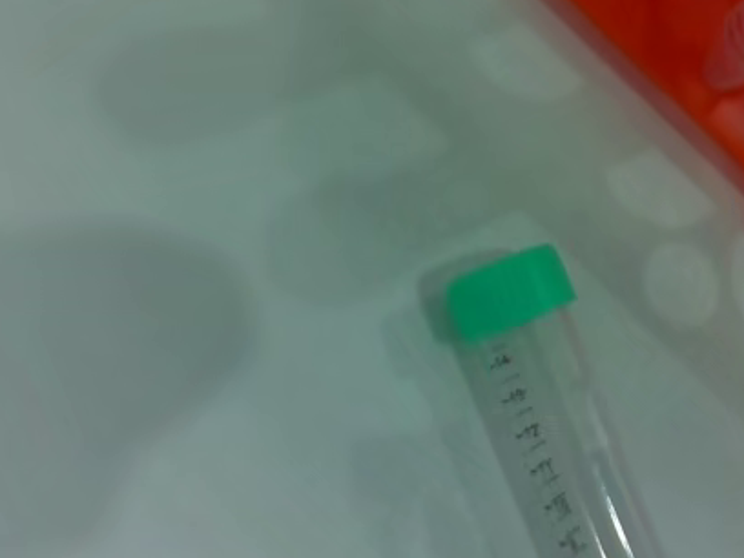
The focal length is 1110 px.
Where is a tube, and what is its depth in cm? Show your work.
Pixel: (547, 473)
Edge pixels: (501, 467), (610, 430)
Apparent size = √((610 - 501)² + (467 - 430)²) = 115 px
Actual size ≈ 2.2 cm
Depth = focal length × actual size / apparent size = 1110 × 2.2 / 115 = 21.2 cm
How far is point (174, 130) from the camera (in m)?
0.190
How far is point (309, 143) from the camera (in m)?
0.197
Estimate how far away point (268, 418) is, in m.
0.181
